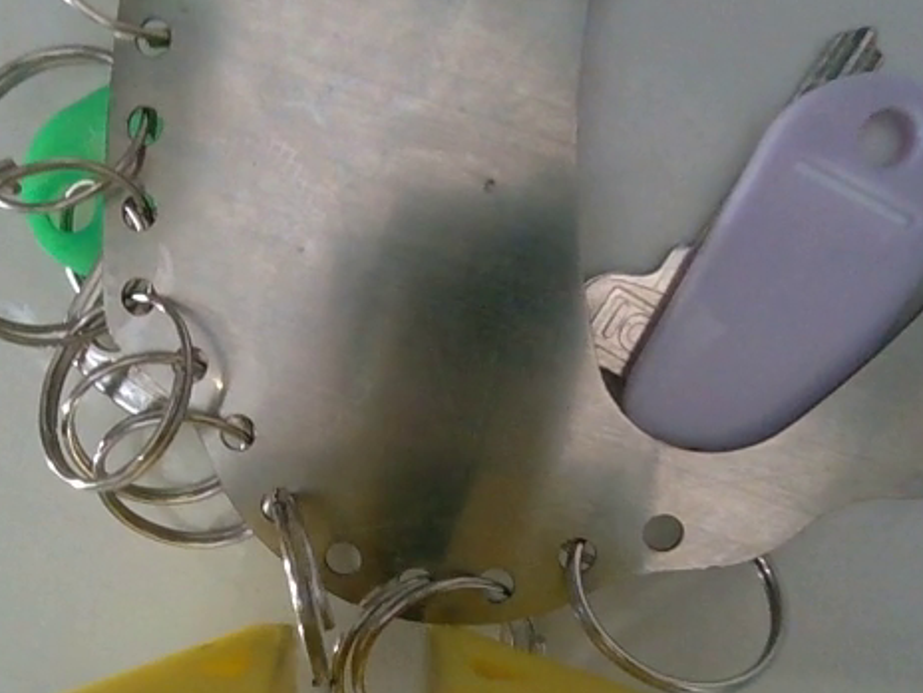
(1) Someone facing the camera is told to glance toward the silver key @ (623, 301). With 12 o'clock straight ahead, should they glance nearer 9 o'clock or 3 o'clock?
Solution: 9 o'clock
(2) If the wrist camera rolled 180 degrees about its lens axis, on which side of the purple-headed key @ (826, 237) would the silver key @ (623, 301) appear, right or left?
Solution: right
